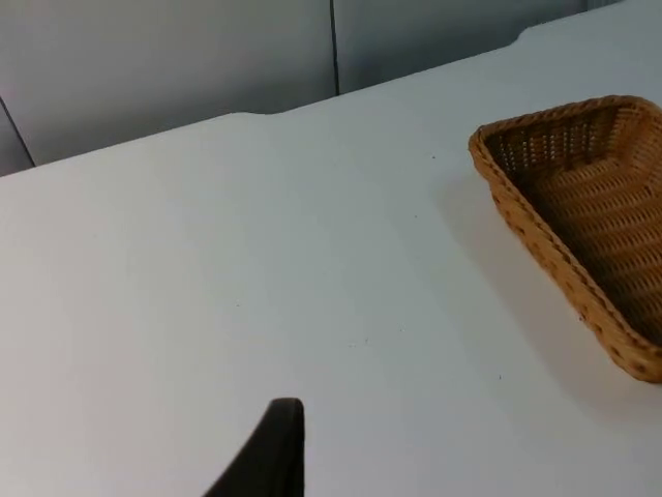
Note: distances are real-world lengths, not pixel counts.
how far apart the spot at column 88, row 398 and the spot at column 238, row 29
47.2 centimeters
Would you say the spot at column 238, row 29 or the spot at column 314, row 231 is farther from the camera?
the spot at column 238, row 29
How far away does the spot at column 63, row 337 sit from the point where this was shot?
55.3 centimeters
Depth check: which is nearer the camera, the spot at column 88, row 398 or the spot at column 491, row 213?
the spot at column 88, row 398
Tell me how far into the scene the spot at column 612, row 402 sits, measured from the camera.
46.8 centimeters
